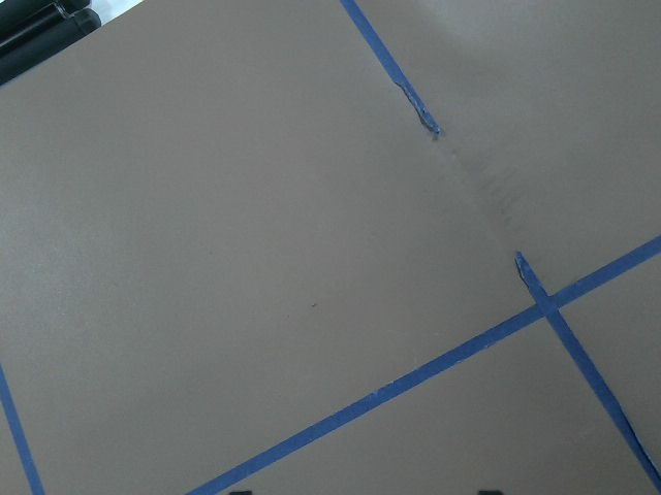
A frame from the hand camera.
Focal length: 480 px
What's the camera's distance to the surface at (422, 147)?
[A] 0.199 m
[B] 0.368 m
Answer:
B
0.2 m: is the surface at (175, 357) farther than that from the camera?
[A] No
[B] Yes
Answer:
B
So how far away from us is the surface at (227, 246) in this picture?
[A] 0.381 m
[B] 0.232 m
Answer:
A
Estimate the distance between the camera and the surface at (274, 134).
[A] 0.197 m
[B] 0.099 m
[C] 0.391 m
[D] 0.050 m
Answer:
C
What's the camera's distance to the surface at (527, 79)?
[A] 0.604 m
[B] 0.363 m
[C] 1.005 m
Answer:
B
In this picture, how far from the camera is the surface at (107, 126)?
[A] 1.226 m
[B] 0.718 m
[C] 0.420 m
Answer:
C
